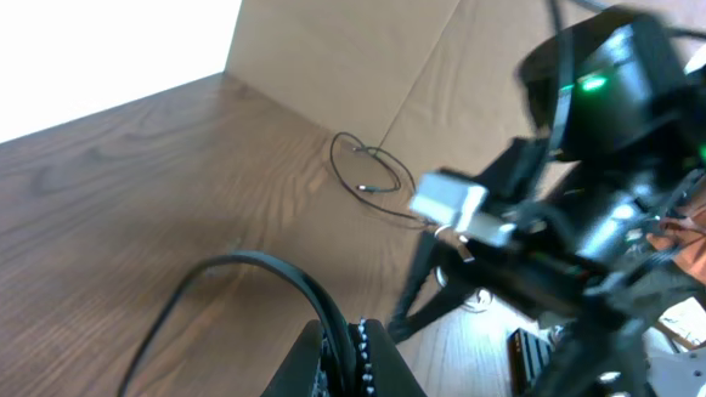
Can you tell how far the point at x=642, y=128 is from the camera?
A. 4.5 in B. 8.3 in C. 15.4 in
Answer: B. 8.3 in
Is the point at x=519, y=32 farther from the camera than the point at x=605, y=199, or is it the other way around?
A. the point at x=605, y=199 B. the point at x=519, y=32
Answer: B. the point at x=519, y=32
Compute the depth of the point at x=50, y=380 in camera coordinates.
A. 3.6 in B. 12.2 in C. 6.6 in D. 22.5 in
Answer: B. 12.2 in
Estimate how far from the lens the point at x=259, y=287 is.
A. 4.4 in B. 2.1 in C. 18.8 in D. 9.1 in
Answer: C. 18.8 in
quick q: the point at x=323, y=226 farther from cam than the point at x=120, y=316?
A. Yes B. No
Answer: A. Yes
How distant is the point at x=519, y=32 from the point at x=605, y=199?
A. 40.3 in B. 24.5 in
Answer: B. 24.5 in
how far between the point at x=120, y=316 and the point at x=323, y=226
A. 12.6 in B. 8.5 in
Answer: A. 12.6 in
